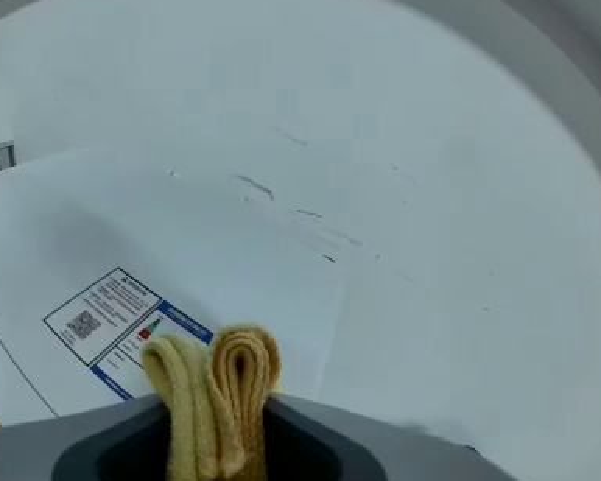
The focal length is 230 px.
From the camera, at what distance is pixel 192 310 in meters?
0.141

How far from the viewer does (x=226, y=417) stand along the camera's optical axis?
0.213 feet

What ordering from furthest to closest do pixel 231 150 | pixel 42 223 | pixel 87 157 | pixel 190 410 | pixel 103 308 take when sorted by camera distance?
1. pixel 231 150
2. pixel 87 157
3. pixel 42 223
4. pixel 103 308
5. pixel 190 410

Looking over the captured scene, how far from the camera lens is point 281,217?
0.420 metres

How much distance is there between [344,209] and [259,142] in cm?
17.4

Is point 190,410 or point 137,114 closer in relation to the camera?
point 190,410

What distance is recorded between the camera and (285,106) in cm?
35.2

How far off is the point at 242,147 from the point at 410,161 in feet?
0.851

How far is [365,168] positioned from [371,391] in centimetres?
49.0

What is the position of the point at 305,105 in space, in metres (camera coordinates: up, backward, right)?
(0.201, -0.346, 0.016)

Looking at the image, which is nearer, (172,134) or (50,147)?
(172,134)

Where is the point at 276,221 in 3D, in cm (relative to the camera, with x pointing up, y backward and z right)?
(3.4, -42.5, -4.2)

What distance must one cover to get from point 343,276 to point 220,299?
15.8 centimetres

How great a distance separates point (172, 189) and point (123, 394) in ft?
0.818

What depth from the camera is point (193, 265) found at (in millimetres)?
178

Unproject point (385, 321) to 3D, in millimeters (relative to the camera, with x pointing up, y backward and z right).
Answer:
(-147, -442, 167)

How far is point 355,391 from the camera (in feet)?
1.724

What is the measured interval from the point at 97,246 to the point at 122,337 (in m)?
0.091

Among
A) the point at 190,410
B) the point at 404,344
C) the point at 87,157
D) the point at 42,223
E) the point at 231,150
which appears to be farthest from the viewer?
the point at 404,344

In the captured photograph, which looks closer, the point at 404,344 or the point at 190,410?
the point at 190,410

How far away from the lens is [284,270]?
0.768 feet

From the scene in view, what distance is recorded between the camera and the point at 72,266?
0.116 metres

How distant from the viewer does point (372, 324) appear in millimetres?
450
